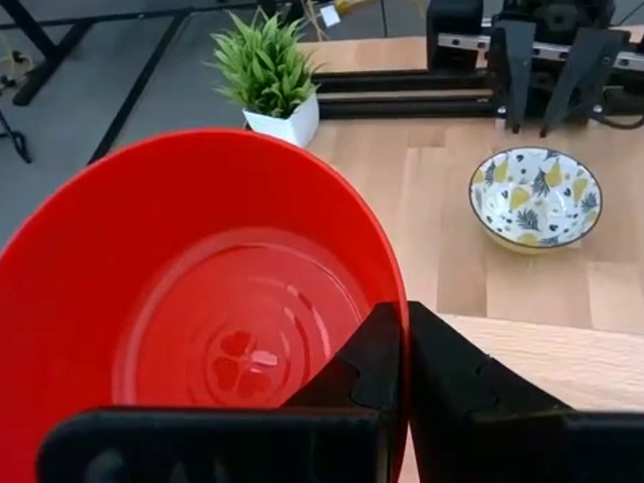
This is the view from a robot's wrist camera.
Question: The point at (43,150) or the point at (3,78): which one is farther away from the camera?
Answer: the point at (3,78)

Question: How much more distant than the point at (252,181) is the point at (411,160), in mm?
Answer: 378 mm

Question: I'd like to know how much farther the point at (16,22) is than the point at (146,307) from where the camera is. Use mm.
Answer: 2680 mm

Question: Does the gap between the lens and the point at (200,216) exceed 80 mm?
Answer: yep

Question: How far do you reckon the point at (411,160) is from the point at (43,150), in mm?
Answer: 2425 mm

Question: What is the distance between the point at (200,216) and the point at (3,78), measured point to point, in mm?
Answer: 3457 mm

